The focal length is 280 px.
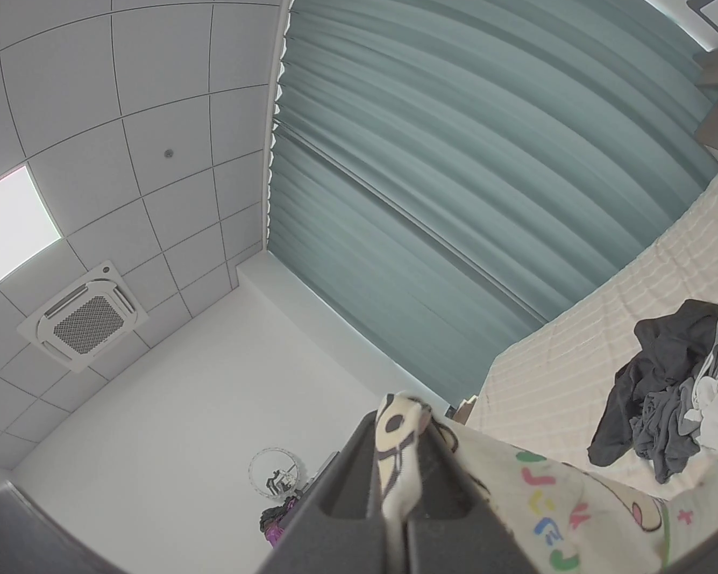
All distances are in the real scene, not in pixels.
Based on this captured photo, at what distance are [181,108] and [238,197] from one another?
1.085 m

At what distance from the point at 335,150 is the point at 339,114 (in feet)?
0.868

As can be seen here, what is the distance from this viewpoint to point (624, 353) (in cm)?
63.1

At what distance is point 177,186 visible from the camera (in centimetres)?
187.6

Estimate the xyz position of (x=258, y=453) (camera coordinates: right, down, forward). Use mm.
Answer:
(-1009, 1647, 2482)

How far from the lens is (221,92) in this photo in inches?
62.82

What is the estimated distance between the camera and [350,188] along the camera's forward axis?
2004 millimetres

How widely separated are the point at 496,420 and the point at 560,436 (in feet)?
1.534

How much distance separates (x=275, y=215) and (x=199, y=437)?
7.971 feet

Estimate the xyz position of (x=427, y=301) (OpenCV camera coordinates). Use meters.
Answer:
(0.541, 0.121, 2.170)

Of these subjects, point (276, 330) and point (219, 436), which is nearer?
point (219, 436)

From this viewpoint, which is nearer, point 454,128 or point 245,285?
point 454,128

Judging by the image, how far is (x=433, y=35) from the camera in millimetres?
1047

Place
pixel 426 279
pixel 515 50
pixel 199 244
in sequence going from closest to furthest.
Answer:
pixel 515 50, pixel 426 279, pixel 199 244

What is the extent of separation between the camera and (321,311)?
3168mm

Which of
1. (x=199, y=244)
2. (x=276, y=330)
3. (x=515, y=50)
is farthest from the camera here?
(x=276, y=330)

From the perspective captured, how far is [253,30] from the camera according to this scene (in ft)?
4.542

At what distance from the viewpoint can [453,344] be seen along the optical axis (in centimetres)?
226.3

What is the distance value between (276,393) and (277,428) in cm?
36.2

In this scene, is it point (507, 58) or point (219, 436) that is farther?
point (219, 436)

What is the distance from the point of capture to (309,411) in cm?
280.4

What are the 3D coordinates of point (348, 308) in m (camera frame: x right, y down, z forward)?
(-0.117, 0.235, 3.003)

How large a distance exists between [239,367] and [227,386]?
0.767ft
